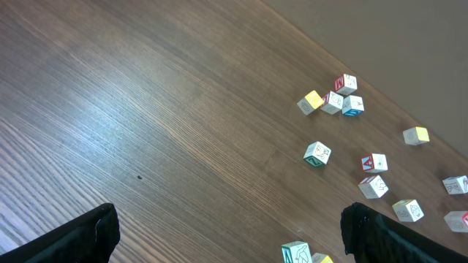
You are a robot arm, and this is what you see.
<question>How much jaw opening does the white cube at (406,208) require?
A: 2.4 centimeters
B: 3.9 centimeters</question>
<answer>B</answer>
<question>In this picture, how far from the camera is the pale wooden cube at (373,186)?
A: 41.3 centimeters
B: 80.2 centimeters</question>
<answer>A</answer>
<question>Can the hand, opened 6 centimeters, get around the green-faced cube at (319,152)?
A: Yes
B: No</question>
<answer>A</answer>
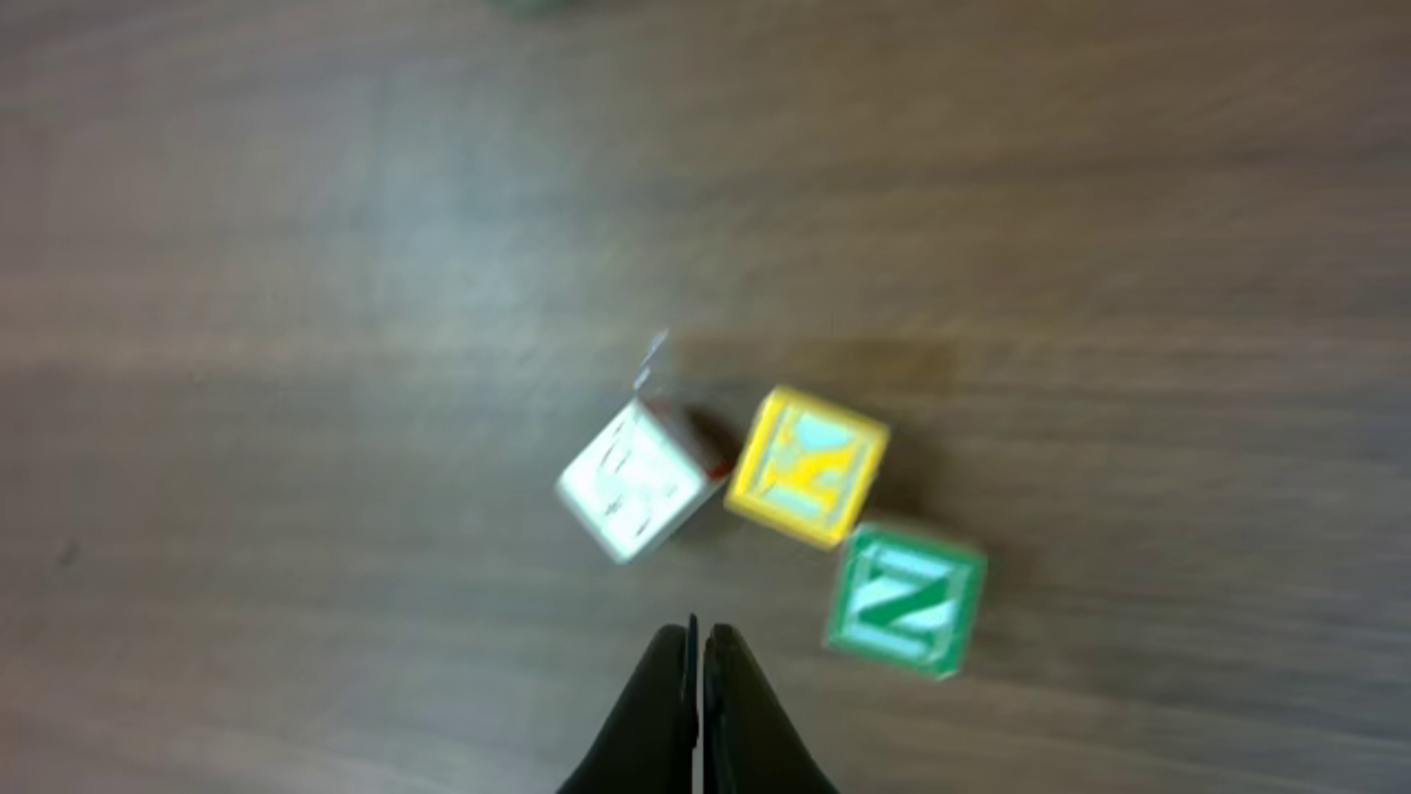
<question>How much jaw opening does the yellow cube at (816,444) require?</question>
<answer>3.0 centimeters</answer>
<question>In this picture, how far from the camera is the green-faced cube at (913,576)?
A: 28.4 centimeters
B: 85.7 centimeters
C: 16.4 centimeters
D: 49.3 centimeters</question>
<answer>C</answer>
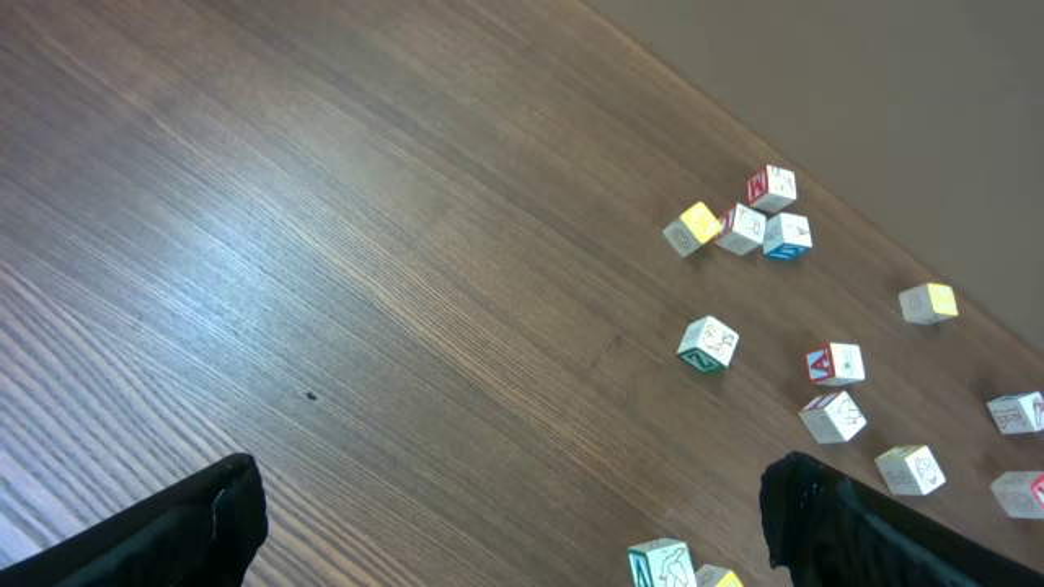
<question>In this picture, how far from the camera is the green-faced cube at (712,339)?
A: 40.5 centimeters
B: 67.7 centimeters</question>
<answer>A</answer>
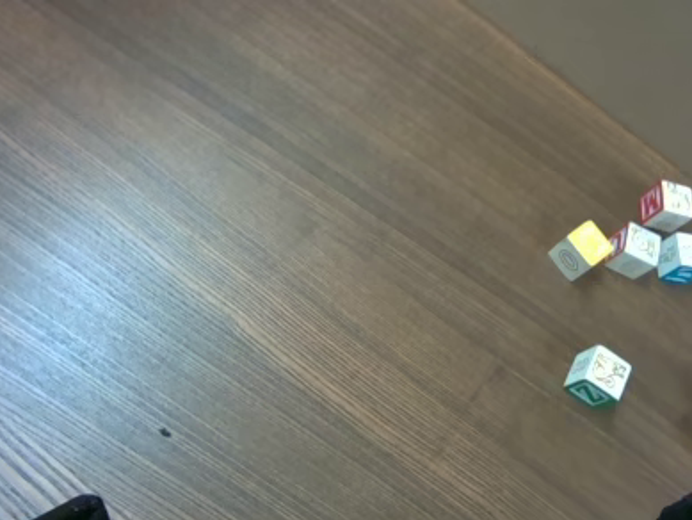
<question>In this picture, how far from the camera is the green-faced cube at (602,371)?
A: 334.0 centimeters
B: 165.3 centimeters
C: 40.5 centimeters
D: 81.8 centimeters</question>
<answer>C</answer>
